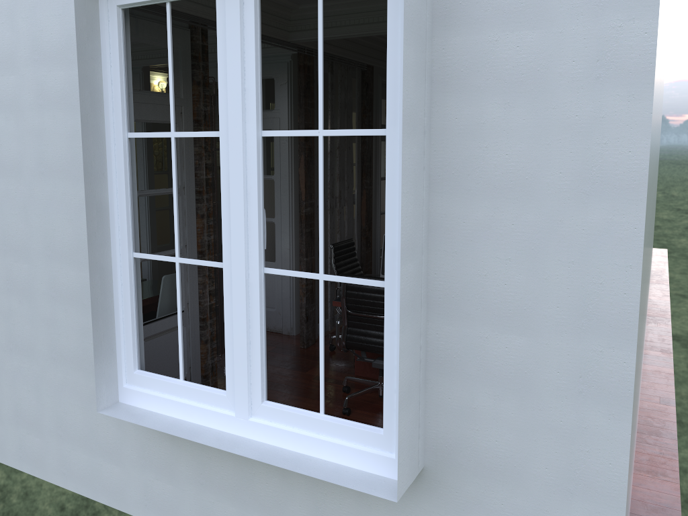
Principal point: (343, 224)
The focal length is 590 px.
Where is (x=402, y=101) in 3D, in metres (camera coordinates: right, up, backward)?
(0.20, 0.42, -2.01)

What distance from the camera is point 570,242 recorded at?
1.94m

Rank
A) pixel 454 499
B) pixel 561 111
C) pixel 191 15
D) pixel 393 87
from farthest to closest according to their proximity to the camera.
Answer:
pixel 191 15
pixel 454 499
pixel 393 87
pixel 561 111

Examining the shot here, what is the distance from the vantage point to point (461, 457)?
86.7 inches

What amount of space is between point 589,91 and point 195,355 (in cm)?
346

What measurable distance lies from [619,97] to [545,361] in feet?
2.92

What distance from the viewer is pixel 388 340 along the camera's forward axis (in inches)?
84.9

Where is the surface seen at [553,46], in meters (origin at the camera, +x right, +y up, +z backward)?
(0.67, 0.57, -1.89)

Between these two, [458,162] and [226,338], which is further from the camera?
[226,338]

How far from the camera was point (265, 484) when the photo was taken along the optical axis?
266 centimetres

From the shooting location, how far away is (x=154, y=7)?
150 inches

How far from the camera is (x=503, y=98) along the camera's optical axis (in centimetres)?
199

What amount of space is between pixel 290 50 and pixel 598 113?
13.8ft

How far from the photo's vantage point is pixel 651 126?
70.5 inches

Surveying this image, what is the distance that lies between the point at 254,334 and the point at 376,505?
2.77ft

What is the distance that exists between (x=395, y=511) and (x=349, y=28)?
3539 millimetres

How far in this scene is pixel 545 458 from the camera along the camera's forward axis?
2.06 meters

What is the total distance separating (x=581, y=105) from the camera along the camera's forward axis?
73.9 inches

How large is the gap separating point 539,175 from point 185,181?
9.42 feet

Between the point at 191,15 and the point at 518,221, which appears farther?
the point at 191,15

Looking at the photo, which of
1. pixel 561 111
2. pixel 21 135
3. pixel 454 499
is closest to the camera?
pixel 561 111

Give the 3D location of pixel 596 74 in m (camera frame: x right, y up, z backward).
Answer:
(0.78, 0.47, -1.85)

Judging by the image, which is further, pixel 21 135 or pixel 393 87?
pixel 21 135
